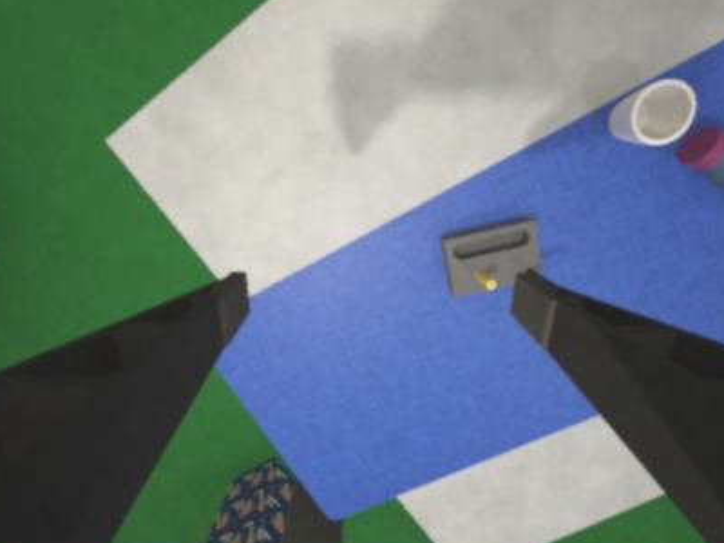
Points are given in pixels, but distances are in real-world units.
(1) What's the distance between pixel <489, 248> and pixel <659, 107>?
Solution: Around 6.7 in
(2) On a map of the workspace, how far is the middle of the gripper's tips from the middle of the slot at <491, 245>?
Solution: Around 4.2 in
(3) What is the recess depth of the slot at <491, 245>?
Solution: Around 0.5 in
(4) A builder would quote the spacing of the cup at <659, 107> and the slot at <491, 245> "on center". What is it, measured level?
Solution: Around 6.0 in
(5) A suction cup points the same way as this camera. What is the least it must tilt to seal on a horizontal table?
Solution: Around 18°
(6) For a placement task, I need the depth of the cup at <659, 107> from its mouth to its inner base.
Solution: Around 1.2 in
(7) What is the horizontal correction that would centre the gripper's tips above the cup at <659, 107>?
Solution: Around 9.2 in
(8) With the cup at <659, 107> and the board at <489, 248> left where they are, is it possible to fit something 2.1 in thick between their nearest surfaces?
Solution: Yes
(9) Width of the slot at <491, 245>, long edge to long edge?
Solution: Around 0.6 in
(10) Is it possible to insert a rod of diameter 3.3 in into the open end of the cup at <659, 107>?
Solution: No
